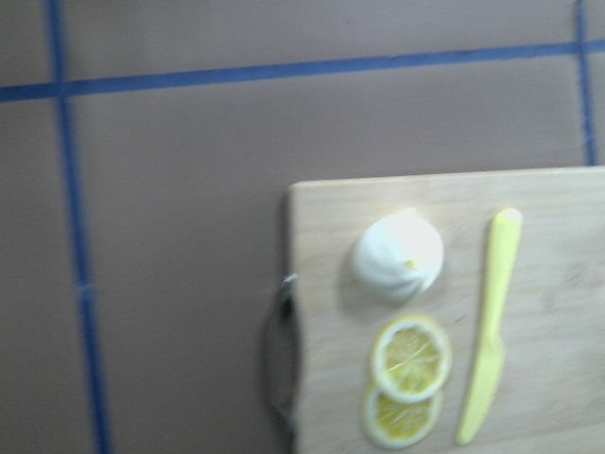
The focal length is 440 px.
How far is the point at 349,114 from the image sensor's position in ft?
1.07

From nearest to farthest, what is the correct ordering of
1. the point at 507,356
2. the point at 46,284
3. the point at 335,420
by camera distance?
the point at 46,284, the point at 335,420, the point at 507,356

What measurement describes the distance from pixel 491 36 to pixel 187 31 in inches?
9.18

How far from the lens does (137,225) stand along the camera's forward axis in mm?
303

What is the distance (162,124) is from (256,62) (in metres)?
0.08

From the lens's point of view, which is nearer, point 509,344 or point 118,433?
point 118,433

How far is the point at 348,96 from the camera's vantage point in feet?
1.07

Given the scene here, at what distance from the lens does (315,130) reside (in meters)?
0.32

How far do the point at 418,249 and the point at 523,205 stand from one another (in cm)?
11.3

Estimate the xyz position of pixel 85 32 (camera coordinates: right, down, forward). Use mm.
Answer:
(-146, -132, 295)

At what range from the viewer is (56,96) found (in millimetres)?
292

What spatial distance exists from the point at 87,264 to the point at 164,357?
8.2 cm

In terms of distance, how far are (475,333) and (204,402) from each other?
20.6 cm

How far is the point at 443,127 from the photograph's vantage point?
1.119 ft

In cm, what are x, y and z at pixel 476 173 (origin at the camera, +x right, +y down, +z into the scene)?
(13.2, -4.2, 33.3)

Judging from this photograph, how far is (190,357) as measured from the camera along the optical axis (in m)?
0.31

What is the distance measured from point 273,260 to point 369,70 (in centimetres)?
15.9

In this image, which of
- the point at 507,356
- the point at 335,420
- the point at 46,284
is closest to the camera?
the point at 46,284

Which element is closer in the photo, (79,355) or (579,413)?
(79,355)

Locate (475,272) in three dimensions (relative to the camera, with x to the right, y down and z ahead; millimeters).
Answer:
(130, 33, 332)

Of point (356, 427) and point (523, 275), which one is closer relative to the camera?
point (356, 427)

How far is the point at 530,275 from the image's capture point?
342 mm

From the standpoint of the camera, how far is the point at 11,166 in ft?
0.95
